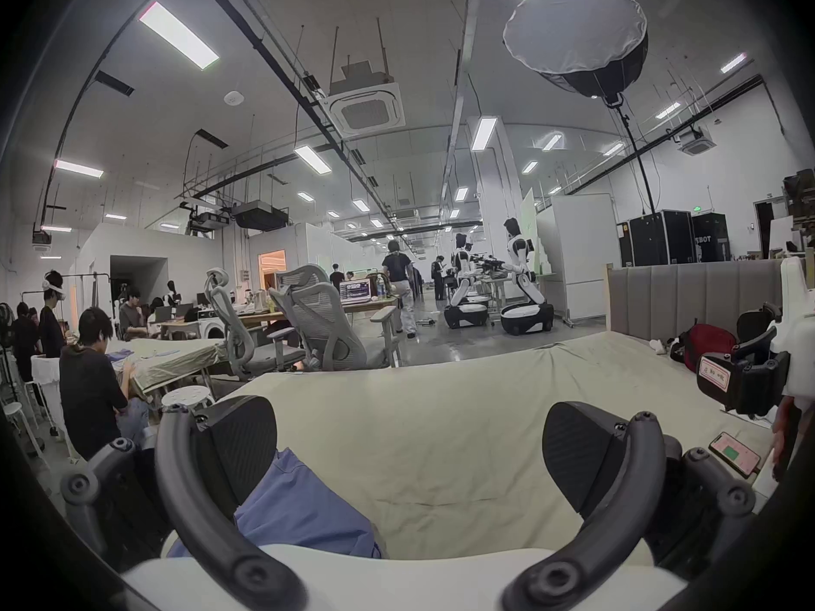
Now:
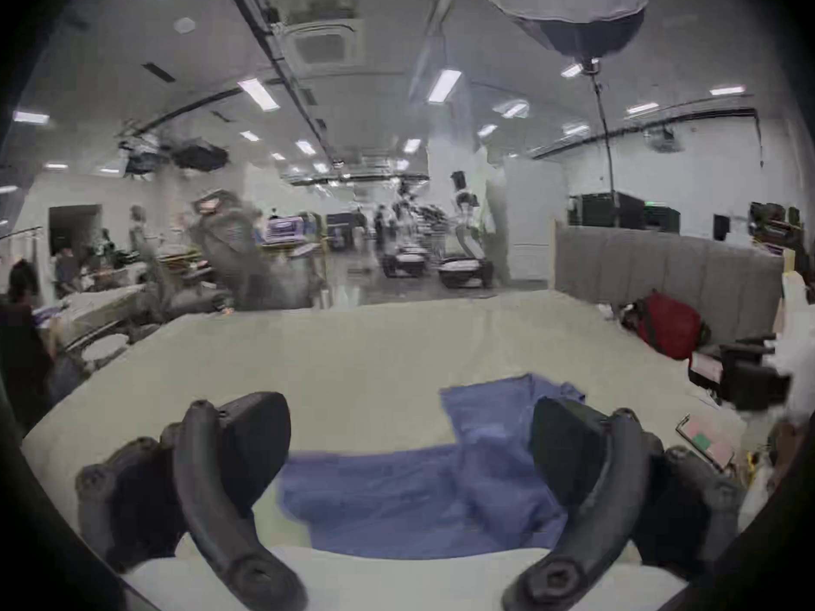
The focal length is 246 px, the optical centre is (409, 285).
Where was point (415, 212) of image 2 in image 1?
[473, 263]
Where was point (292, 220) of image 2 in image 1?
[361, 281]
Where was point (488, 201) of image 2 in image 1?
[542, 243]
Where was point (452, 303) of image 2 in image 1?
[521, 355]
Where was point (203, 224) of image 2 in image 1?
[290, 293]
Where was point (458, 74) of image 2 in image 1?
[494, 119]
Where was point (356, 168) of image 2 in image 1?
[410, 221]
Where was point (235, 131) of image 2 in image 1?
[291, 192]
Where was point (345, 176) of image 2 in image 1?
[400, 229]
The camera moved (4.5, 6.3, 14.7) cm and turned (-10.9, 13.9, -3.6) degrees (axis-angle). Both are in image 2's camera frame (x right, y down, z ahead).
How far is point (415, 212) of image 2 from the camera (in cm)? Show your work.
In image 1: (473, 263)
Lens distortion: small
With the camera's turn undone = (473, 263) rotated by (10.9, -13.9, 3.6) degrees = (416, 218)
Parallax in y = 218 − 212 = 6 px, too small to triangulate
Estimated depth ≈ 371.2 cm
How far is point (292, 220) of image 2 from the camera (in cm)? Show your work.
In image 1: (361, 281)
Lens distortion: too large to triangulate
Estimated depth ≈ 199.3 cm
